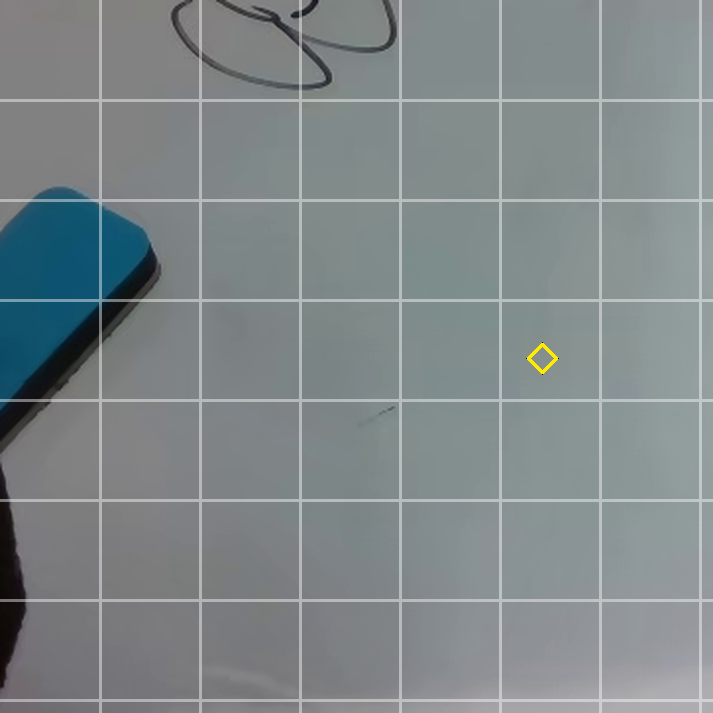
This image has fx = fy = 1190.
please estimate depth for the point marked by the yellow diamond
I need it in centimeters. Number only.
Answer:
42.8
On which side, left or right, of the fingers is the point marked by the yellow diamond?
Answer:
right
